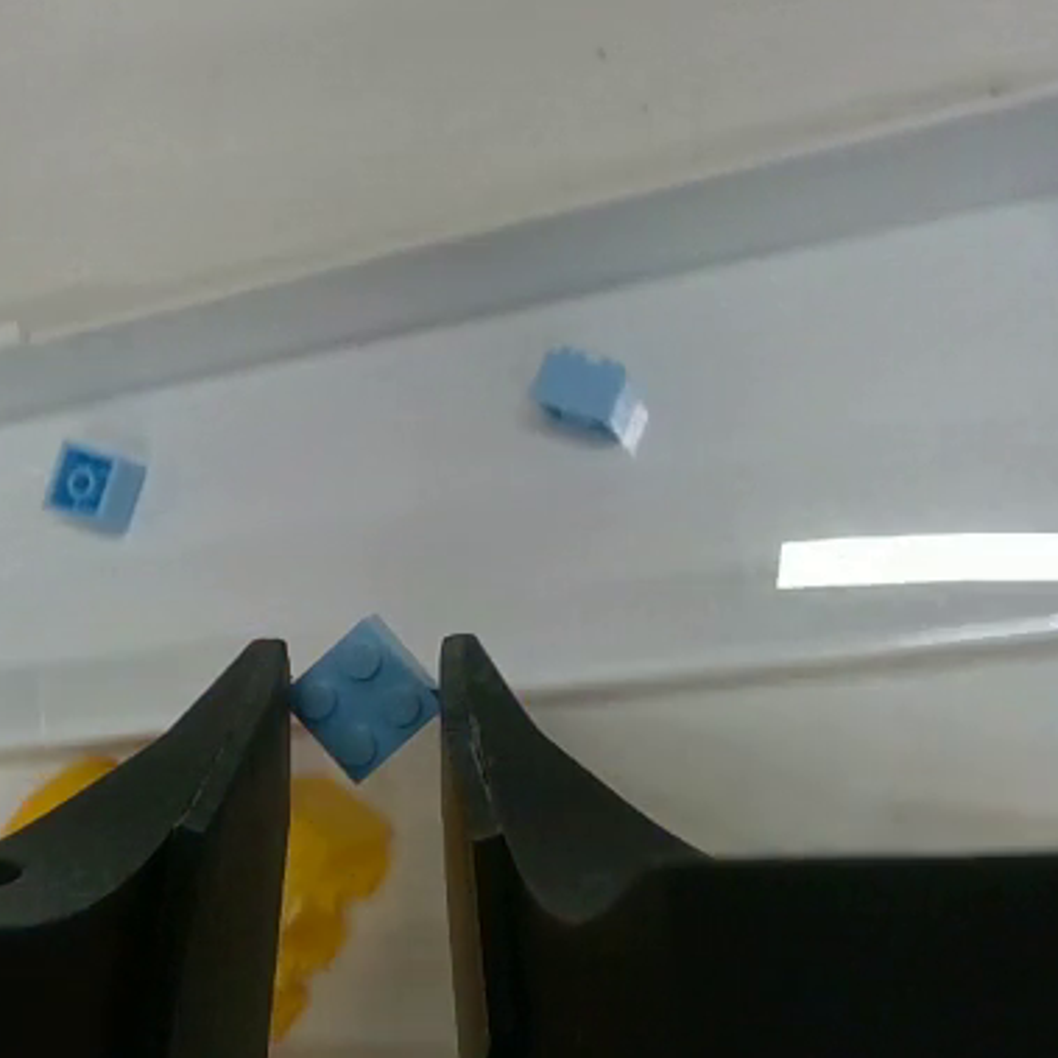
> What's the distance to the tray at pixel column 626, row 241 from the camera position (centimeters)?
About 20.1cm.
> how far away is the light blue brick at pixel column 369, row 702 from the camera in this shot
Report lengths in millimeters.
About 151mm.
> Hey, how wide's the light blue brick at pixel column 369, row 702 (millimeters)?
About 17mm.
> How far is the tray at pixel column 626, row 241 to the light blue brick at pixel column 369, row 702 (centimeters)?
About 10.1cm.
